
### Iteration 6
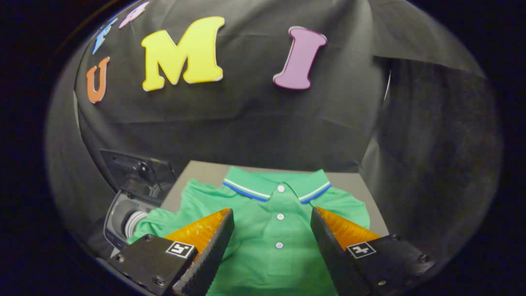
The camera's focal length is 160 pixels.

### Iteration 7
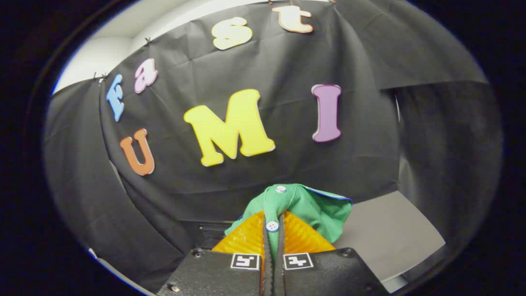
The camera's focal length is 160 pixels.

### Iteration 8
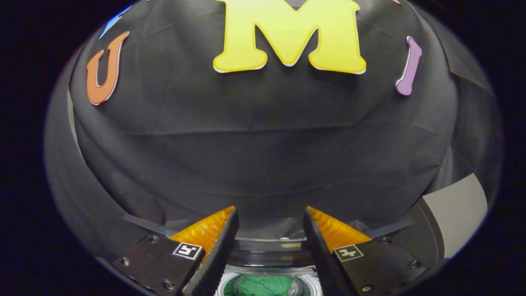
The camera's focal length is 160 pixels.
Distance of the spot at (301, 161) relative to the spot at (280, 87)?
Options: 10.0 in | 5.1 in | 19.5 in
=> 10.0 in
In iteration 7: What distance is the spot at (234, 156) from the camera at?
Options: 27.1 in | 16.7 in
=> 27.1 in
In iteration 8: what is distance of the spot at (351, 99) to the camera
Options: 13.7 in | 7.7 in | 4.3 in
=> 13.7 in
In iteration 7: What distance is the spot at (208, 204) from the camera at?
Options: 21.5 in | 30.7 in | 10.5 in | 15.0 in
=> 30.7 in
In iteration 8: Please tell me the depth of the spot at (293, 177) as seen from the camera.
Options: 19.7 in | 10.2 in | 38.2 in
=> 19.7 in
